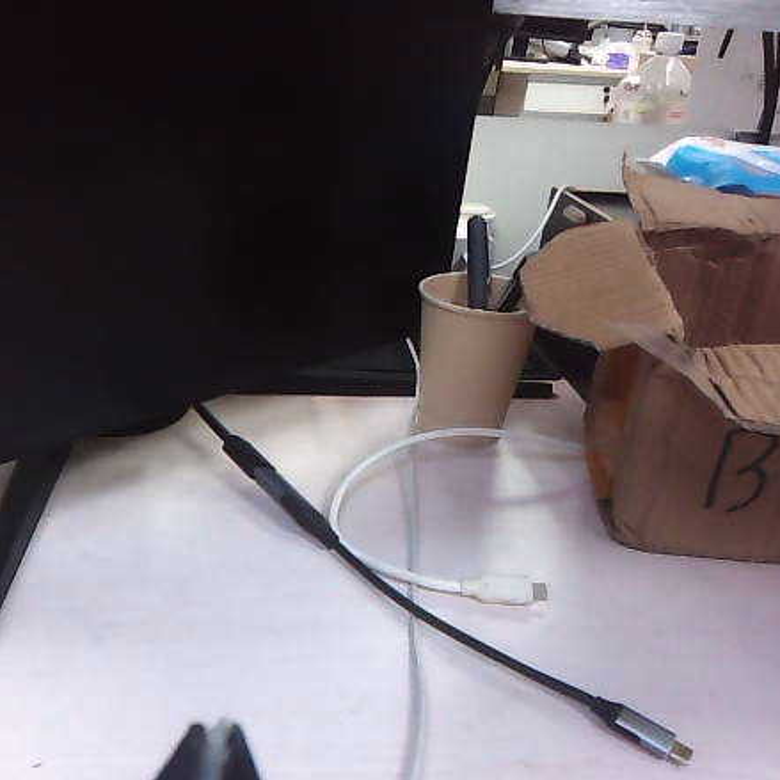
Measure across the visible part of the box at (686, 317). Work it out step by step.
Physical span ≈ 19.2 cm
Opposite edges: (686, 185), (686, 553)
Span in the image = 553 − 185 = 368 px
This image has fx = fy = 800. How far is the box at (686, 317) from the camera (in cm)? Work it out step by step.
Depth = focal length × physical span / span in the image = 800 × 19.2 / 368 = 41.7 cm
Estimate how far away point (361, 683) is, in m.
0.32
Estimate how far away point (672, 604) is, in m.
0.38
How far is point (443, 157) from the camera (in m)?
0.47
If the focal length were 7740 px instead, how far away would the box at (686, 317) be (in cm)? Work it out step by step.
Depth = focal length × physical span / span in the image = 7740 × 19.2 / 368 = 403.8 cm
